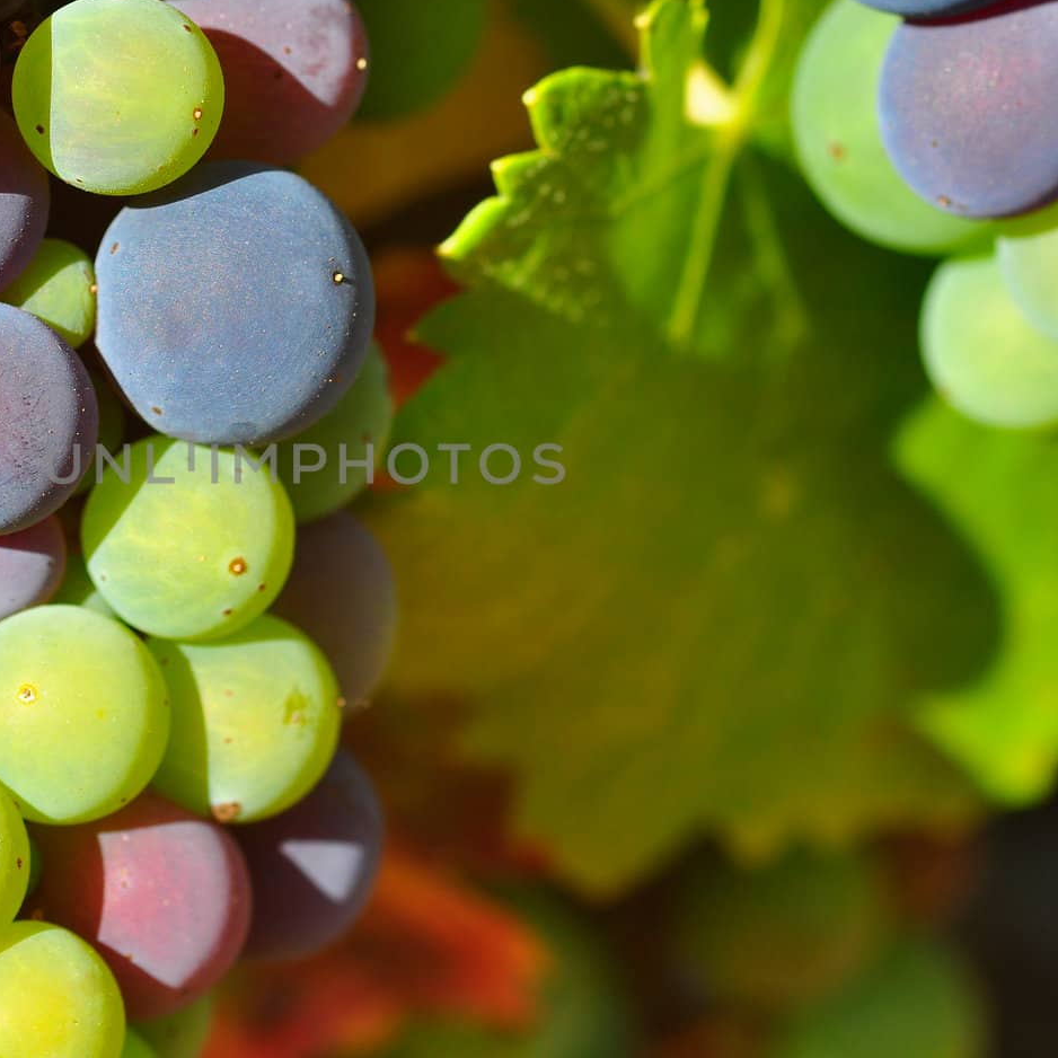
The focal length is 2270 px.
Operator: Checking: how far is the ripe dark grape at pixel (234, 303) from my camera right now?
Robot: ~111 millimeters.
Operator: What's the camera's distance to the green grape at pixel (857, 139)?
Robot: ~132 millimeters.
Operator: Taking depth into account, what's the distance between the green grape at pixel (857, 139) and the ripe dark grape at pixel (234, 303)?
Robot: ~43 millimeters.
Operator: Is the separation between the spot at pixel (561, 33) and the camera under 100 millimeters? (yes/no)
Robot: No.
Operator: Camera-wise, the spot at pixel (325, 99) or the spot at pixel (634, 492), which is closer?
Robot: The spot at pixel (325, 99).
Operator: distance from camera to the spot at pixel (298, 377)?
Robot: ~112 millimeters.
